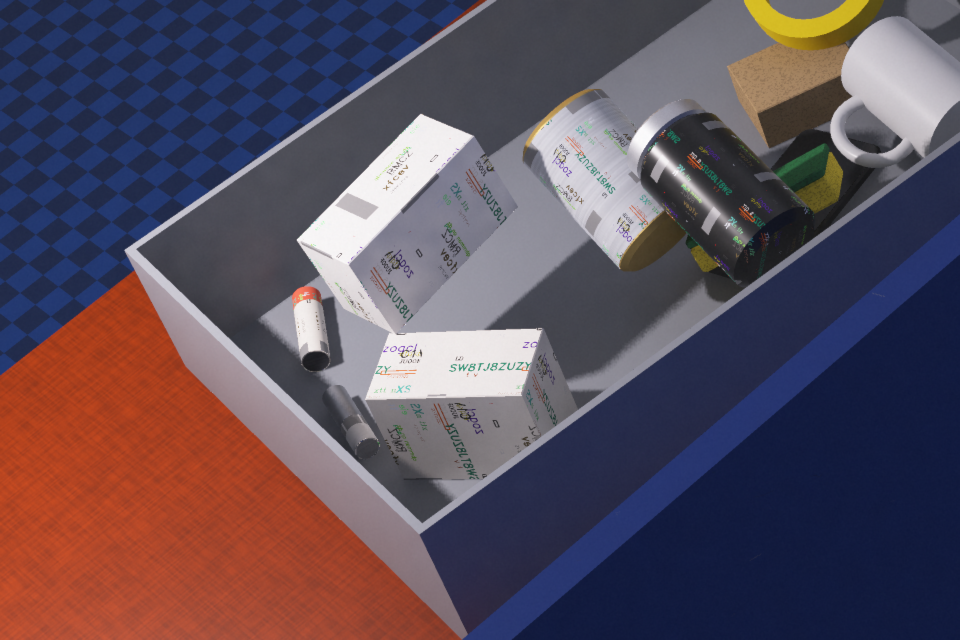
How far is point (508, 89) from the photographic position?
2.558 m

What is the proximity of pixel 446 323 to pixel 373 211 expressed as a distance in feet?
0.533

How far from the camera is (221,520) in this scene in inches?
94.40

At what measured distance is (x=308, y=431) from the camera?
2265 millimetres

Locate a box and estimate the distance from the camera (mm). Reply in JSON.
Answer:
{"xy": [408, 223], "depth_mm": 2323}

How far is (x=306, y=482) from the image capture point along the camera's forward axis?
94.00 inches

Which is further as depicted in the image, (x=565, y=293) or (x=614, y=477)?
(x=565, y=293)

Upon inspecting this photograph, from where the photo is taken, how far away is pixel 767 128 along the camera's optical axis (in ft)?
8.121

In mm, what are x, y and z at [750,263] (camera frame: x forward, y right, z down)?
(2242, 174, -36)

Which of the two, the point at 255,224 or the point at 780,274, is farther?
the point at 255,224

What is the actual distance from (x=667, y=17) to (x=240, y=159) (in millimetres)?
1241

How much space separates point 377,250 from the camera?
7.590 ft

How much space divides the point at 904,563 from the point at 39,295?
6.852ft

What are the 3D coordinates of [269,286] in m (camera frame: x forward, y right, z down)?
(2.522, -0.152, -0.024)

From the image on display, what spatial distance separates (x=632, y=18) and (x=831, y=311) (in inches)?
16.10

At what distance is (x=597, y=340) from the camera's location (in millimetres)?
2403

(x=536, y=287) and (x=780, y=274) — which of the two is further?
(x=536, y=287)

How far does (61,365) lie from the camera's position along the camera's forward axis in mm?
2566
